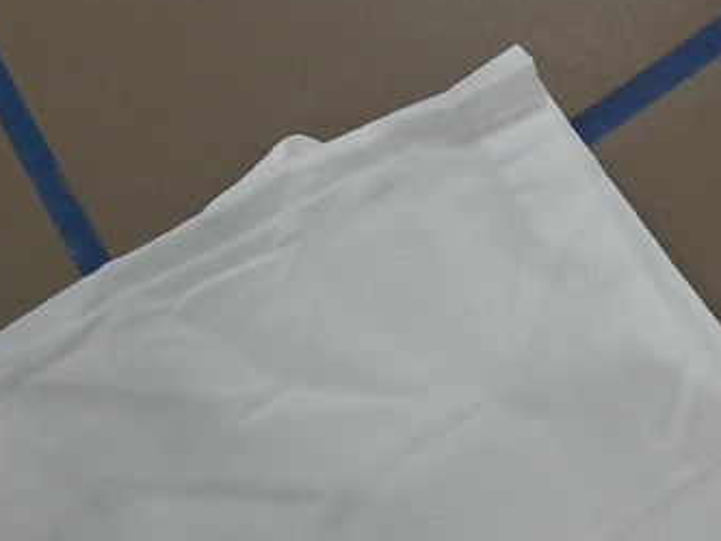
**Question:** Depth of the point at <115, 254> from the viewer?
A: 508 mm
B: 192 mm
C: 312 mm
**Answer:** C

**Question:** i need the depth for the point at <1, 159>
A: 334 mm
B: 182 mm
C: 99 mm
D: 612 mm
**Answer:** A

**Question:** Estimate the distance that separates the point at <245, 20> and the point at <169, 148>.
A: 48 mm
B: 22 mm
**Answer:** A

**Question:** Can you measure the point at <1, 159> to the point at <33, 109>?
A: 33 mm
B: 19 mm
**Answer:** B

